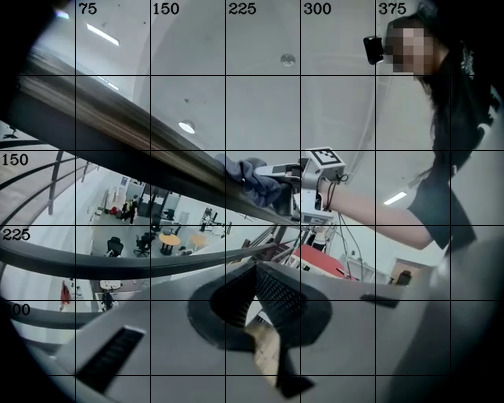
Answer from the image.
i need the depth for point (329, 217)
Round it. It's roughly 19 cm from the lens.
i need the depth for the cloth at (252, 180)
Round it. 25 cm.
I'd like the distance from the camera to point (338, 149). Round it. Its depth is about 328 cm.
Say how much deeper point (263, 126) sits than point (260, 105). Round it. Depth difference is 91 cm.
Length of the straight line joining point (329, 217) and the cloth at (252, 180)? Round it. Close to 17 cm.
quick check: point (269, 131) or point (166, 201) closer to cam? Point (269, 131).
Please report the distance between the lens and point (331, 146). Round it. Somewhere near 333 cm.
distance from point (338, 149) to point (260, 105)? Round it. 287 cm
